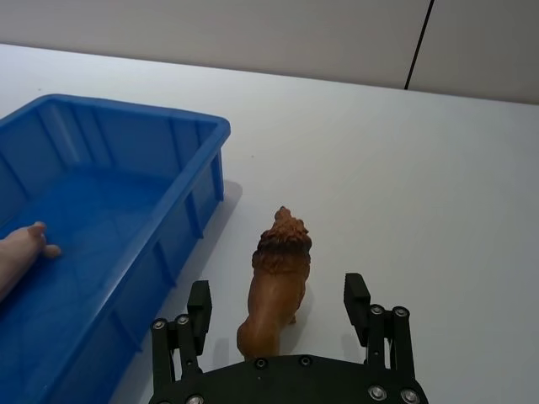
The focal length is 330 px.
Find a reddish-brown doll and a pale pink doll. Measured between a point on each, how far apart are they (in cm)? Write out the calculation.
Reddish-brown doll: at (278, 278), depth ~ 18.0 cm
Pale pink doll: at (18, 257), depth ~ 22.3 cm
Difference across the image ~ 17.5 cm
Depth difference = 22.3 - 18.0 = 4.3 cm
Total distance = sqrt(difference across the image**2 + depth difference**2) = sqrt(17.5**2 + 4.3**2) = 18.0 cm
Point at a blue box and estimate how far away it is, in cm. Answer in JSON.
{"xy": [168, 117], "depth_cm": 26.9}
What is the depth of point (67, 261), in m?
0.249
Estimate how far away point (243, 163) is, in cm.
34.7
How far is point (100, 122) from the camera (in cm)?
29.0
